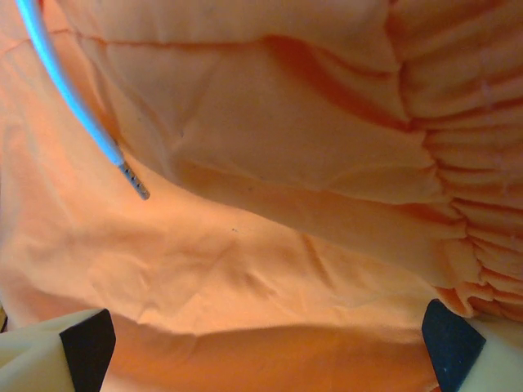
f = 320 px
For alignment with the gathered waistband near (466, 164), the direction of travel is right.
